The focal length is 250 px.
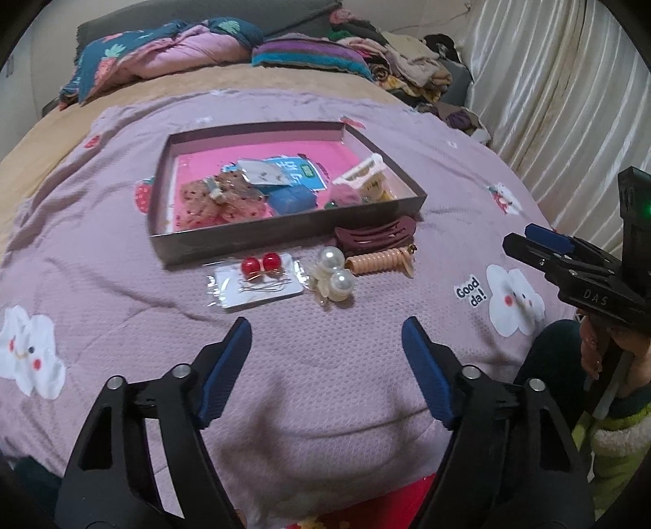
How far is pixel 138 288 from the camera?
0.575 feet

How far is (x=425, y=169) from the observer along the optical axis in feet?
1.323

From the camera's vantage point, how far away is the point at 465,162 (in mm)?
477

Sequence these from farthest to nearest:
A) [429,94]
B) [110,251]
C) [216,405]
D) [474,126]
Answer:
1. [429,94]
2. [474,126]
3. [110,251]
4. [216,405]

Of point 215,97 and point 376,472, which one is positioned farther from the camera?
point 215,97

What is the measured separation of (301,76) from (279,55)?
0.254 metres

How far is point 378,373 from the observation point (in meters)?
0.179

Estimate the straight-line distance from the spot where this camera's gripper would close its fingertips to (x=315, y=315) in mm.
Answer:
72

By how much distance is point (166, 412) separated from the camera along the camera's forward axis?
50 mm

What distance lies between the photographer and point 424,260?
0.875 ft

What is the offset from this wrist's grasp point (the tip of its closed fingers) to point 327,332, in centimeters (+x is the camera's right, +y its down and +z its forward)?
(0.2, 2.3, 6.4)

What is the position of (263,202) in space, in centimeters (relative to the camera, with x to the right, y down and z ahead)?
(-6.5, -6.0, 25.3)

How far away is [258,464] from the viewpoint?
4.76 inches

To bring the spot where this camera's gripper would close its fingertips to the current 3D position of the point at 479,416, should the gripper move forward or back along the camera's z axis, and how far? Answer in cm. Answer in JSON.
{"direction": "back", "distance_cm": 8.0}

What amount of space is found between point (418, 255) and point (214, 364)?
0.244 meters

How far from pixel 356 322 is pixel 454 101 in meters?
2.048

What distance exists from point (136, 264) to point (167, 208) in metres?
0.080

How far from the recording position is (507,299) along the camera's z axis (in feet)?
0.846

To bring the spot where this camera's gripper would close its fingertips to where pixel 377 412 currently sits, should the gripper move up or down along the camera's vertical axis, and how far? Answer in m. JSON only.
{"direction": "down", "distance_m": 0.079}

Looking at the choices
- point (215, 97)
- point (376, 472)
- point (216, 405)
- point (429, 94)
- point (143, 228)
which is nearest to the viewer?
point (216, 405)

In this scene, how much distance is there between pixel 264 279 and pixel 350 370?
0.333ft

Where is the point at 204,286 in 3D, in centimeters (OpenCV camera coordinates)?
(-10.2, 2.3, 19.3)

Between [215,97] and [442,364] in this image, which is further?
[215,97]

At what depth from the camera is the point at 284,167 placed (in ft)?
1.051

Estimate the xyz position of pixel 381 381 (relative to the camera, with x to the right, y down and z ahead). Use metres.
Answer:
(0.043, 0.095, 0.176)

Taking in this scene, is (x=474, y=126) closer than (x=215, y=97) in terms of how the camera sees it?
No

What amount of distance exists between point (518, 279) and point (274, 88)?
0.740 m
